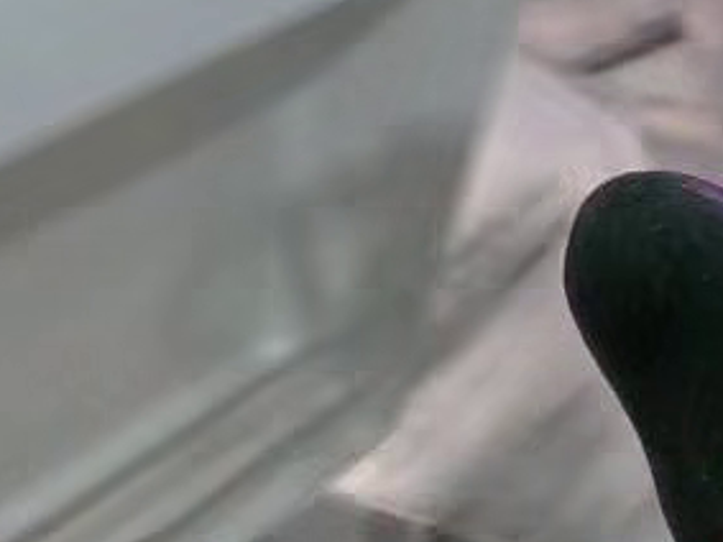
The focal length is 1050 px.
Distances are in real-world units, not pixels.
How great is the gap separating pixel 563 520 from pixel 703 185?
0.889m

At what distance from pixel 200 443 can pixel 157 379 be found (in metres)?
0.055

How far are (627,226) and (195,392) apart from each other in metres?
0.519

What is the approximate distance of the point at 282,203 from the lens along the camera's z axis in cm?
53.8

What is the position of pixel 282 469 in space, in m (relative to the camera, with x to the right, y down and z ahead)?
(-0.048, 0.114, 0.619)

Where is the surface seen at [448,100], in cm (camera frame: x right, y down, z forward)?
(3.6, -7.4, 45.8)

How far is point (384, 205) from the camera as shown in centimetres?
52.4

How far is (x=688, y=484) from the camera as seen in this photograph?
95 mm

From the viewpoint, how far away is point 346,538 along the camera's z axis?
904 millimetres

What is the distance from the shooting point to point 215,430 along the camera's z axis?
1.997 ft

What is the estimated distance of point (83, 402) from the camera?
1.736 ft

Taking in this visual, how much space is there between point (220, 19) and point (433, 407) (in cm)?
70.9

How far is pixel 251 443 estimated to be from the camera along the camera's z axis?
614mm

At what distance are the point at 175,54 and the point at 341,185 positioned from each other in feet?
0.726

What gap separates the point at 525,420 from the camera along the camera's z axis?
1003mm

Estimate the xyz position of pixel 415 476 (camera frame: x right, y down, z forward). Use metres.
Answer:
(0.042, 0.178, 0.949)

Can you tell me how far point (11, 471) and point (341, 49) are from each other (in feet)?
0.883

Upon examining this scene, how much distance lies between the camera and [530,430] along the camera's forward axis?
0.996 m
